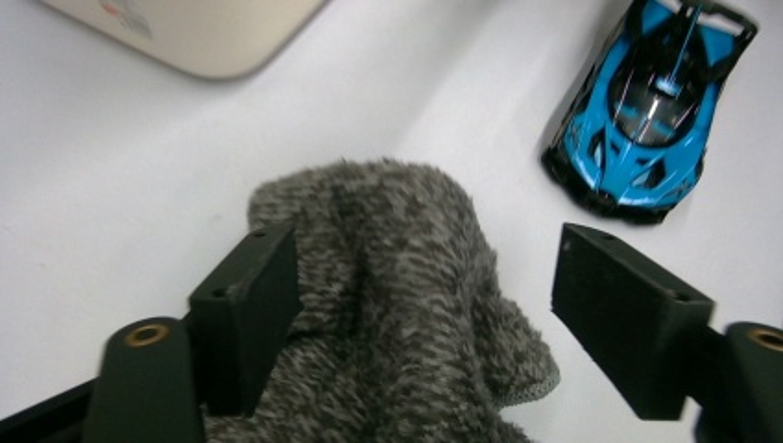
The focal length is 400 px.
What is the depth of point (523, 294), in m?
0.183
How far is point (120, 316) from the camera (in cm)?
16.3
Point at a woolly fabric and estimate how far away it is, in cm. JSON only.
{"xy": [414, 353], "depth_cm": 8.7}
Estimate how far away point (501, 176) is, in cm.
20.7
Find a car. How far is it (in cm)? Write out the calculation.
Location: (623, 154)
Opposite edges: (592, 69), (707, 135)
Size in pixels = sqrt((707 - 592)^2 + (135 - 69)^2) = 133 px
Physical size ≈ 6.5 cm
Depth = focal length * physical size / size in pixels = 400 * 6.5 / 133 = 19.5 cm
